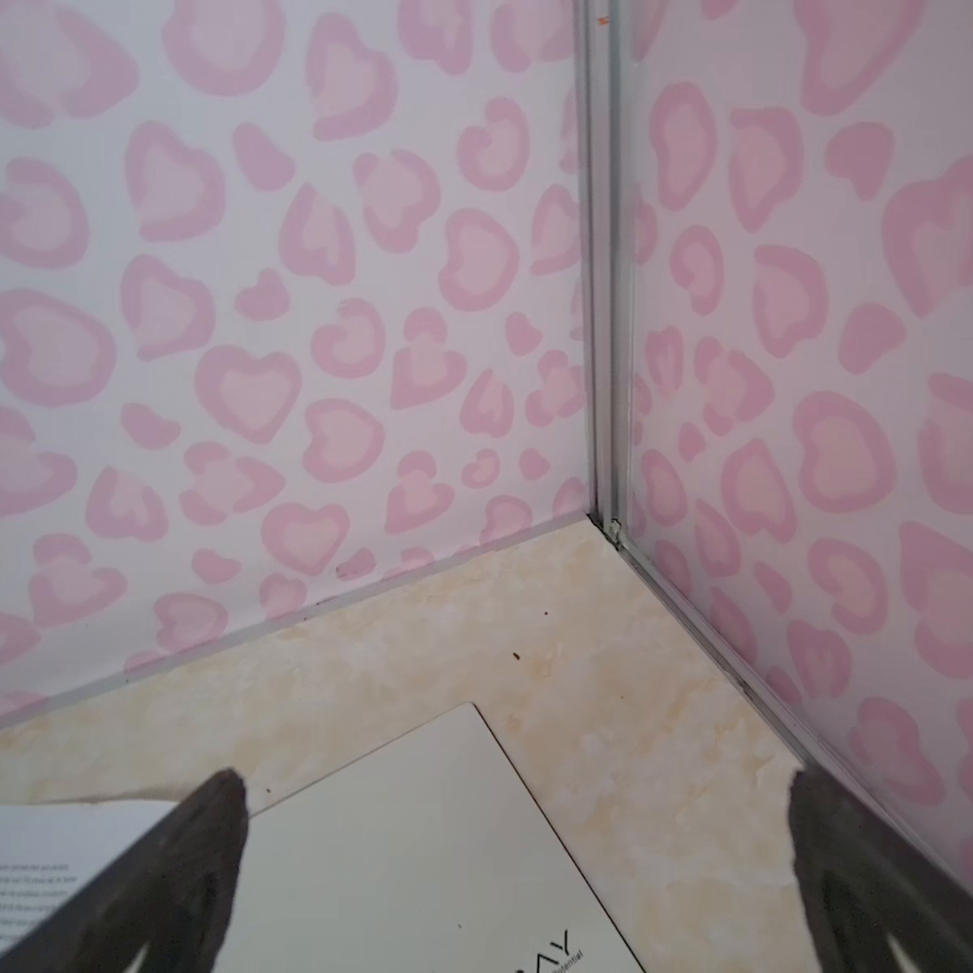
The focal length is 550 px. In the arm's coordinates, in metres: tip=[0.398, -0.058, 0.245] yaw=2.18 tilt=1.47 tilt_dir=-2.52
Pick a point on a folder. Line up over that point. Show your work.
Folder: at (414, 842)
Spot straight below the gripper: below the image
Offset right in the image ≈ -0.087 m
Offset up in the image ≈ 0.117 m
Image right, in the arm's axes = (cos(yaw), sin(yaw)) = (cos(2.18), sin(2.18)) = (-0.572, 0.820)
Image up, in the arm's axes = (-sin(yaw), cos(yaw)) = (-0.820, -0.572)
Move = offset right × image right + offset up × image up = -0.087 × (-0.572, 0.820) + 0.117 × (-0.820, -0.572) = (-0.046, -0.138) m
Target = tip + move = (0.398, -0.058) + (-0.046, -0.138) = (0.352, -0.196) m
Distance to move = √((-0.046)² + (-0.138)²) = 0.145 m
Lined up already (within 0.02 m)? 0.145 ≥ 0.02, so no
